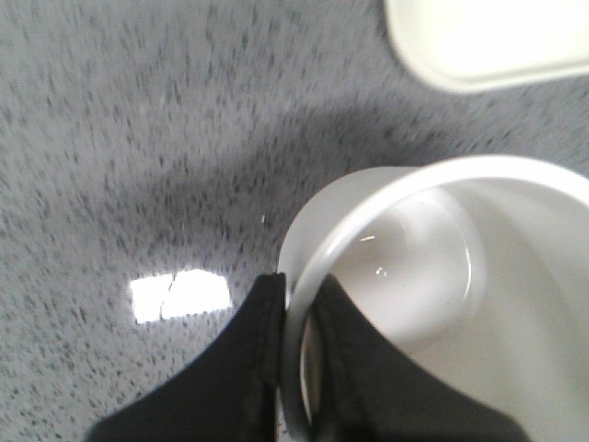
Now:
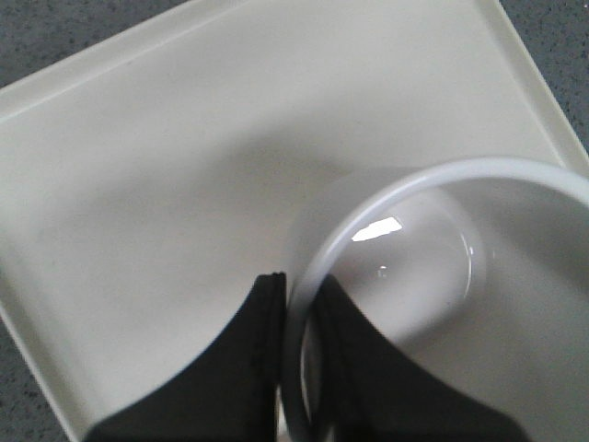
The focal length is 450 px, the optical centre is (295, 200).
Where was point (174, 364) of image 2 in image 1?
out of view
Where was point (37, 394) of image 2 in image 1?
out of view
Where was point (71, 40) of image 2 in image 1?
out of view
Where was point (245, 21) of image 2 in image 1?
out of view
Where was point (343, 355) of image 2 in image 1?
on the gripper
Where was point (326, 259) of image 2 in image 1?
moved
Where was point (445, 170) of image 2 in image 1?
moved
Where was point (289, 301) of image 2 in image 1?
on the gripper
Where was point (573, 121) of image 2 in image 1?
out of view
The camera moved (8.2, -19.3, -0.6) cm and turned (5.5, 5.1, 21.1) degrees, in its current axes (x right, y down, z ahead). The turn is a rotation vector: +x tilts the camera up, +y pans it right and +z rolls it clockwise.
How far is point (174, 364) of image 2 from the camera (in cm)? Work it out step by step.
Match in image 1: out of view, so can't triangulate
Depth by eye: about 22.5 cm
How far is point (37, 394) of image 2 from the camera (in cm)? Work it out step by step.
Match in image 1: out of view, so can't triangulate
Depth by eye: about 21.4 cm
